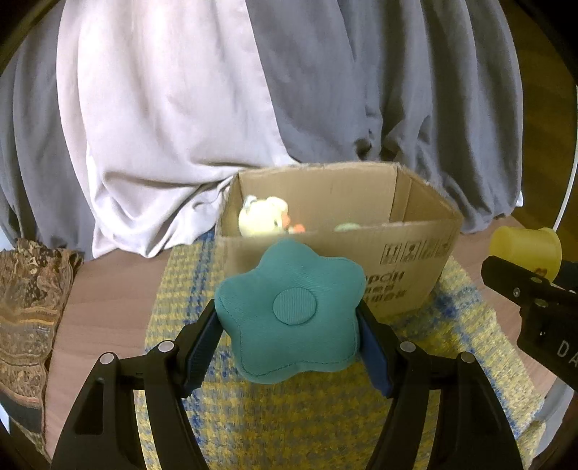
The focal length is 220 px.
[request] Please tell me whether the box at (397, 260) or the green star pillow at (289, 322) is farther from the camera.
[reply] The box
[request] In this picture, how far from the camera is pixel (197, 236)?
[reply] 42.5 centimeters
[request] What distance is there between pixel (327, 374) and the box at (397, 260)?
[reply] 14.2 centimeters
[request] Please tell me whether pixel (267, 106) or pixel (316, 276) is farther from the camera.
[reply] Pixel (267, 106)
